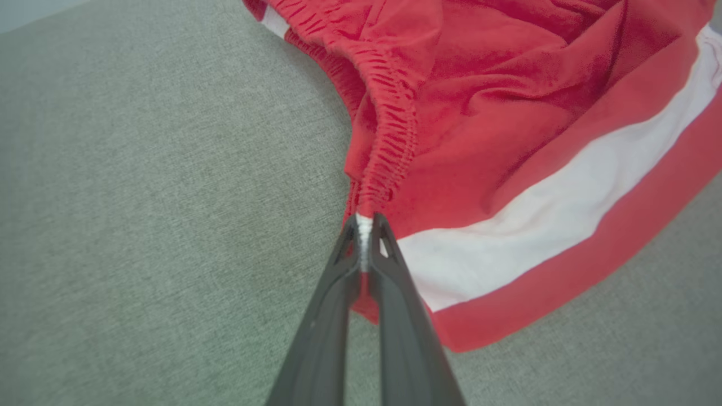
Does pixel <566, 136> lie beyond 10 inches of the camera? No
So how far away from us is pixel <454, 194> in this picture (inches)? 5 inches
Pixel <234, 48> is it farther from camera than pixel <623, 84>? Yes
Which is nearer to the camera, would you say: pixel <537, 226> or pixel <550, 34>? Pixel <537, 226>
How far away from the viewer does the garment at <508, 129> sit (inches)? 5 inches
